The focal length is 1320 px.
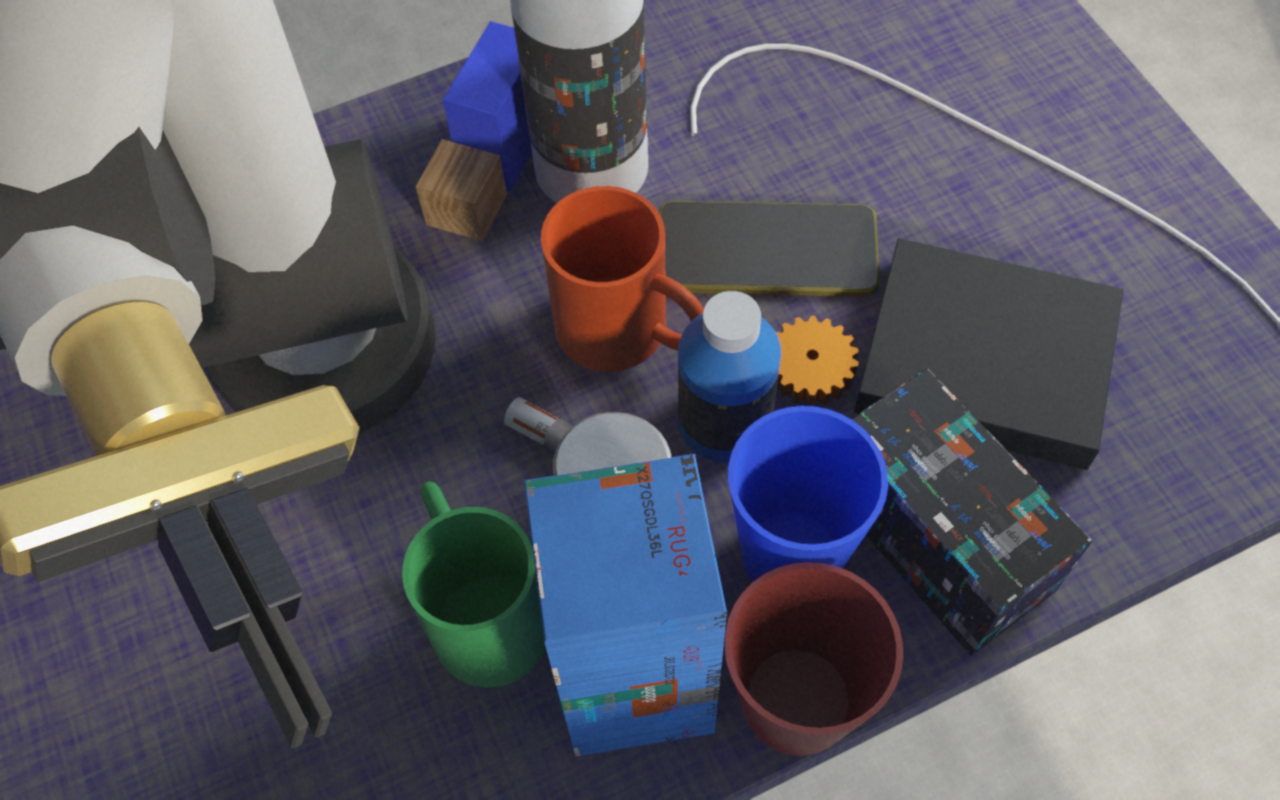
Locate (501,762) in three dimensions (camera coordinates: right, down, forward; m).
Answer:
(-0.073, 0.191, 0.694)

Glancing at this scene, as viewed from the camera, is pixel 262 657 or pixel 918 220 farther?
pixel 918 220

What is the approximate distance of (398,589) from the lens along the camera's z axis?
0.742 meters

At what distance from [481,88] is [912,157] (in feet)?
0.950

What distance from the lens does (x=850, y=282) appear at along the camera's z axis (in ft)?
2.703

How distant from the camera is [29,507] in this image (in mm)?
499

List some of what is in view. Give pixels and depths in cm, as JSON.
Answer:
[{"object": "cup", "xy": [804, 488], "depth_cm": 73.1}]

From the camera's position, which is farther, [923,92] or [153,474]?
[923,92]

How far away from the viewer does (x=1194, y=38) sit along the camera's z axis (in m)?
2.180

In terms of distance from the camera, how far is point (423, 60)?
2.196m

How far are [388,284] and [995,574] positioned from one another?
0.347 metres

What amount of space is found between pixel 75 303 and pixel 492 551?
10.13 inches

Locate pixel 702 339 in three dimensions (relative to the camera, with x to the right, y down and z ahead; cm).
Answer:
(3.3, -3.2, 69.9)

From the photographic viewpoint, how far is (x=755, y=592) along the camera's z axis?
2.107ft

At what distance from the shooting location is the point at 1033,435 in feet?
2.464

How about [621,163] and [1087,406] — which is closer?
[1087,406]

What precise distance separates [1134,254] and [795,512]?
0.289m

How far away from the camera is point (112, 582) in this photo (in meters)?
0.748
